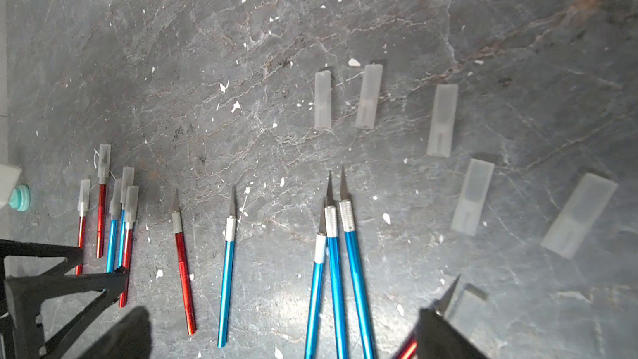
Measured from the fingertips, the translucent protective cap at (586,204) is 0.16 meters away.
